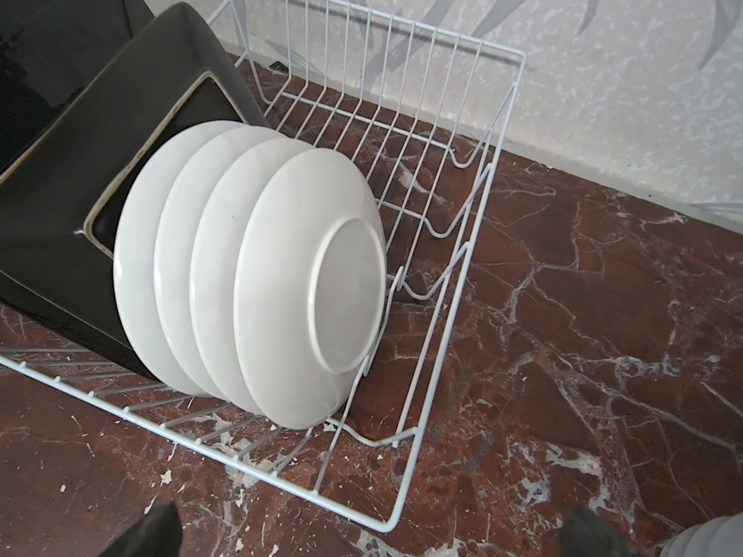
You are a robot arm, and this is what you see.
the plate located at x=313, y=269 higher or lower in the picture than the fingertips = higher
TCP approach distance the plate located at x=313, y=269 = 7 in
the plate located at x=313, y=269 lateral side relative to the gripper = left
